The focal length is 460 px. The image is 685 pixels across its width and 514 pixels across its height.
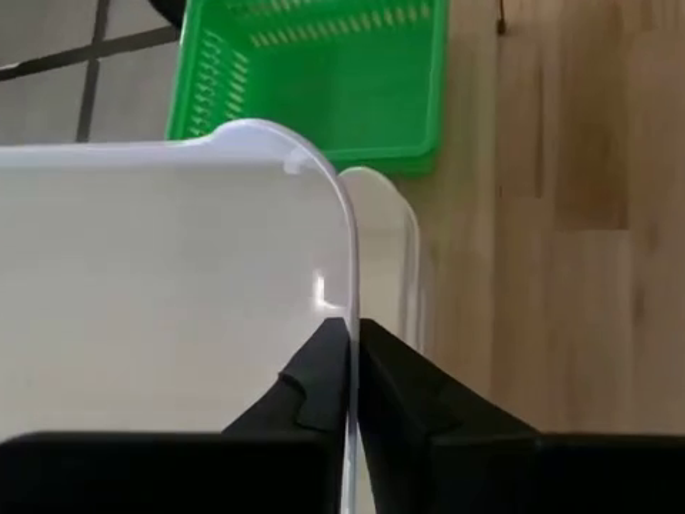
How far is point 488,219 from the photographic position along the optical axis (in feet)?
0.975

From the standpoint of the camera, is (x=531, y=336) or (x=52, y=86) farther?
(x=52, y=86)

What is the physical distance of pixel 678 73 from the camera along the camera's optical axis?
273mm

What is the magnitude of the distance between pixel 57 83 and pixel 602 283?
2.159 metres

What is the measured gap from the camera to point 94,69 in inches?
68.93

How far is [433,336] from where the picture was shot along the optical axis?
296mm

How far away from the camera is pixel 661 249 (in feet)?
0.858

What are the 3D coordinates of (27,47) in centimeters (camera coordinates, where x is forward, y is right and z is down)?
(193.2, -137.5, -91.4)

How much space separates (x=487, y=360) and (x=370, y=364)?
8.64 inches

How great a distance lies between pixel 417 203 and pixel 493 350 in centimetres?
10.6

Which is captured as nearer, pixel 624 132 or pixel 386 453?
pixel 386 453

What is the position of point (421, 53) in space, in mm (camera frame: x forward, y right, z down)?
(320, 54, -139)

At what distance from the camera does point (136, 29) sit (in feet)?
5.572

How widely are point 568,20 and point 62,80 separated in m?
2.066

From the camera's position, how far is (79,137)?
1.712 meters

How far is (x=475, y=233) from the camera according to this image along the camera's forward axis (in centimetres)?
29.9

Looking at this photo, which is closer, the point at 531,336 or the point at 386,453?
the point at 386,453

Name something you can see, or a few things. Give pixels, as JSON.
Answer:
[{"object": "white basket", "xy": [127, 271]}]
